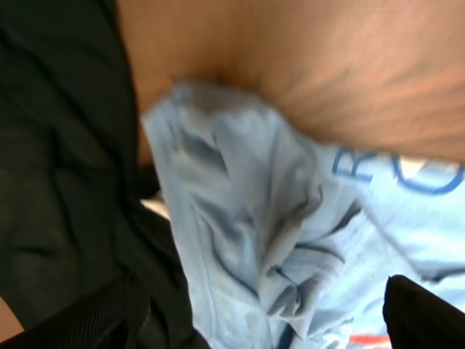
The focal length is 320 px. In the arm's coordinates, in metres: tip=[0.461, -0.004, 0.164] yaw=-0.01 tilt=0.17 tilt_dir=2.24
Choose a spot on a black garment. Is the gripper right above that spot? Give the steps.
Black garment: pixel (66, 233)
Spot straight below the gripper: (286, 155)
Error right in the picture ≈ -0.190 m
Error up in the picture ≈ -0.075 m
Picture right, in the arm's axes = (cos(yaw), sin(yaw)) = (cos(-0.01), sin(-0.01)) = (1.000, -0.010)
Picture up, in the arm's axes = (-sin(yaw), cos(yaw)) = (0.010, 1.000)
Move = error right * picture right + error up * picture up = -0.190 * (1.000, -0.010) + (-0.075) * (0.010, 1.000) = (-0.191, -0.073) m
New position = tip + move = (0.461, -0.004) + (-0.191, -0.073) = (0.270, -0.077) m
Length of the move = sqrt((-0.191)^2 + (-0.073)^2) = 0.204 m
Lined up (within 0.02 m)? 0.204 >= 0.02, so no
